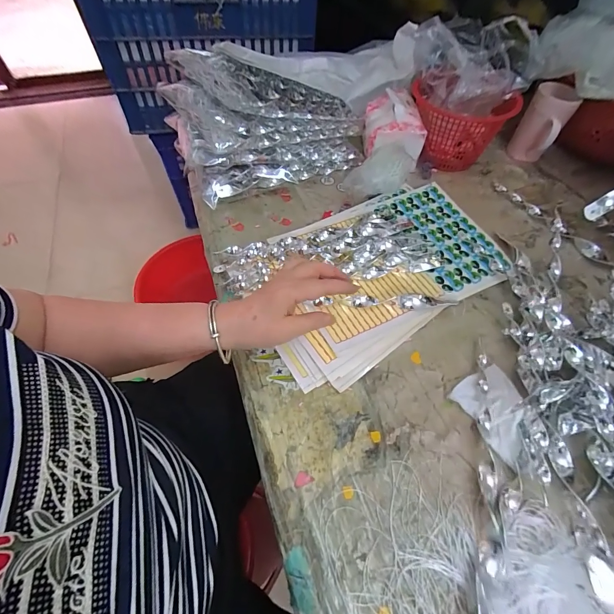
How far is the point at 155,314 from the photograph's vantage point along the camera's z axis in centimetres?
33.2

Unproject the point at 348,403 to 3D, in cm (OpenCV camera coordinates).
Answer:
(4.9, 11.3, 39.2)

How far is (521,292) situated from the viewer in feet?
1.482

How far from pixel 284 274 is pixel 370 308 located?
0.493ft

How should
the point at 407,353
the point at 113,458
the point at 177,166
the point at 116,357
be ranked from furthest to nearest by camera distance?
the point at 177,166, the point at 407,353, the point at 116,357, the point at 113,458

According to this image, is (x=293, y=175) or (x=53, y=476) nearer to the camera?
(x=53, y=476)

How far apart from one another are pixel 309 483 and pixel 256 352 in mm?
159

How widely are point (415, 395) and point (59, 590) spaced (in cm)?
34.1

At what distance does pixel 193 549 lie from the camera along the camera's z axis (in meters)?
0.291

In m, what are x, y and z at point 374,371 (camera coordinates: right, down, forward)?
(0.084, 0.080, 0.410)

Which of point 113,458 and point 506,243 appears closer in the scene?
point 113,458

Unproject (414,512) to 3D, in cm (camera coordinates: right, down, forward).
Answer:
(10.6, 20.4, 33.5)

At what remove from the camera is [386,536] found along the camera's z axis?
323 millimetres

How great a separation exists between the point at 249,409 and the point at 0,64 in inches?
109.75

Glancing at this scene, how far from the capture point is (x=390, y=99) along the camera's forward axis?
24.76 inches

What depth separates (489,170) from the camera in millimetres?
656

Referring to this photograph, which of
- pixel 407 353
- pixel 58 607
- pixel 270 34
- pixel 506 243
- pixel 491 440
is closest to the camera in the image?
pixel 58 607

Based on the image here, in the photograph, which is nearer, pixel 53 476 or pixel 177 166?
pixel 53 476

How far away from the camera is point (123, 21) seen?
2.668 ft

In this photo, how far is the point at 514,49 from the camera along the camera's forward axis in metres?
0.575

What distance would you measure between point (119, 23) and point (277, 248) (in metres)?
0.842

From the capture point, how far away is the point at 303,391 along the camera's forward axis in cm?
39.8

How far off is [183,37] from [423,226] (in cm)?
81.4
